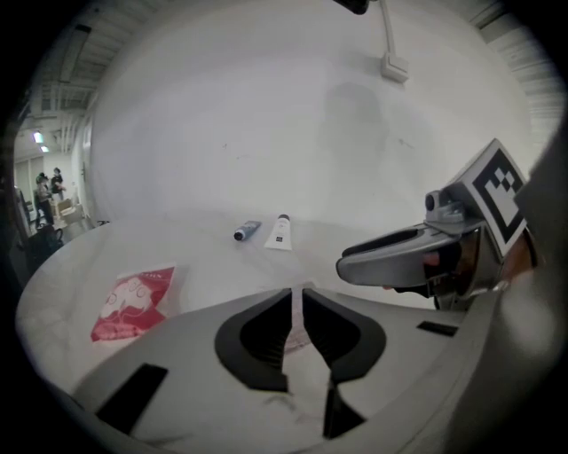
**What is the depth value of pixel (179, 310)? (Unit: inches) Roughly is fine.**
roughly 4 in

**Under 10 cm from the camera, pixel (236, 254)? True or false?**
false

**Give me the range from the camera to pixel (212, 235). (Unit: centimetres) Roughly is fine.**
roughly 26 cm

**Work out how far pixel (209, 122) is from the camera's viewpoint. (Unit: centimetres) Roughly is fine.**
roughly 35 cm

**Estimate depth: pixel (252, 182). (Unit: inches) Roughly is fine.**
roughly 16 in

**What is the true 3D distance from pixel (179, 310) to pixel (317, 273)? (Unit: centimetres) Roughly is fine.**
roughly 18 cm

